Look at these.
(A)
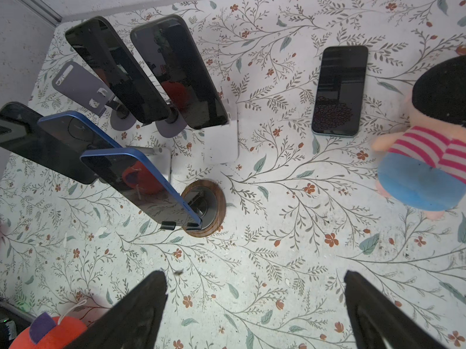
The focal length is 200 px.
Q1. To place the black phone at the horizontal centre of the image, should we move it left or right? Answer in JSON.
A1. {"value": "right"}

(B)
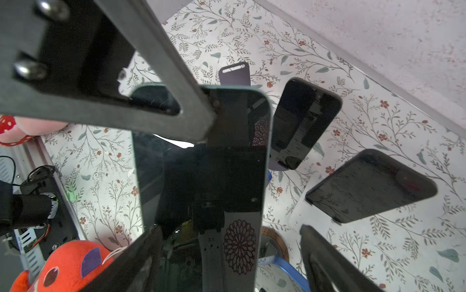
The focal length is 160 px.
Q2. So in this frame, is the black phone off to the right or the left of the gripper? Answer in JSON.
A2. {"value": "right"}

